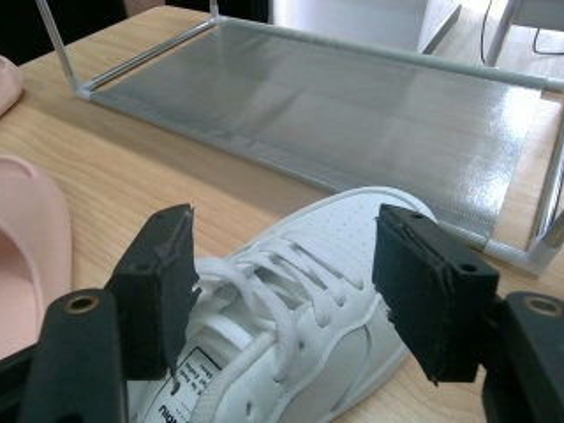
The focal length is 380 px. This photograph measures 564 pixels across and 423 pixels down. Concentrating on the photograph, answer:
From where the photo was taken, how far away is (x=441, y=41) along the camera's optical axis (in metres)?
1.97

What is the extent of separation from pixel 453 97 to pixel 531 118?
0.234 feet

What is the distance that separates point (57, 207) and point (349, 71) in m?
0.34

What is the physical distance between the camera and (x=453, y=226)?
0.932ft

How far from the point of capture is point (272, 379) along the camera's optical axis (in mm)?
120

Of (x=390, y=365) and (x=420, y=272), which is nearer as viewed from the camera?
(x=420, y=272)

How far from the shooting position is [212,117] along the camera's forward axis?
1.288 feet

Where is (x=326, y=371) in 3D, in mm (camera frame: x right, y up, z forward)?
(16, -59, 144)

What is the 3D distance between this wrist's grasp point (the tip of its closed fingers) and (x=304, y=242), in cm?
7.7

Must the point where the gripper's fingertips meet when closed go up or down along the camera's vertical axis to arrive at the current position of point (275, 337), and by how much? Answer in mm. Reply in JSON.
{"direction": "down", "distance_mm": 36}

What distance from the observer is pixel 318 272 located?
170 mm

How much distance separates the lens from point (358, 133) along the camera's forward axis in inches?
14.44

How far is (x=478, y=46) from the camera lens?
188.9 centimetres

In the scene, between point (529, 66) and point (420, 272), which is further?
point (529, 66)

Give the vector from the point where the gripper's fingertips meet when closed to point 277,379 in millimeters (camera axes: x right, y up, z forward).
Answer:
(-1, -46, 7)

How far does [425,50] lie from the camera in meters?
1.78

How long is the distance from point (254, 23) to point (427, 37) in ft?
4.70

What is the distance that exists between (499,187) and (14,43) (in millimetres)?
1338

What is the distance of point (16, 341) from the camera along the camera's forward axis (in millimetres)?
224

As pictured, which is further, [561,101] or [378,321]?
[561,101]

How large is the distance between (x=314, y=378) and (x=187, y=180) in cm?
23.2

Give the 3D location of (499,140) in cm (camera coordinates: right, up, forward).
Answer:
(19.3, 6.4, 35.5)

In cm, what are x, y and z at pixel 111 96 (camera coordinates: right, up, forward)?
(-19.7, 13.4, 42.9)

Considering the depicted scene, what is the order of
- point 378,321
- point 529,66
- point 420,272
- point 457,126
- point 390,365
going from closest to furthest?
1. point 420,272
2. point 378,321
3. point 390,365
4. point 457,126
5. point 529,66

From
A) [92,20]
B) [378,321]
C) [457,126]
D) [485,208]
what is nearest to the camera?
[378,321]

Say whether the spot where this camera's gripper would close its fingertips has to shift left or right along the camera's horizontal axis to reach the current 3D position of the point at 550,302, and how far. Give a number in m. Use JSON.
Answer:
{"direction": "right", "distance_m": 0.047}

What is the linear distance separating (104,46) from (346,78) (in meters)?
0.35
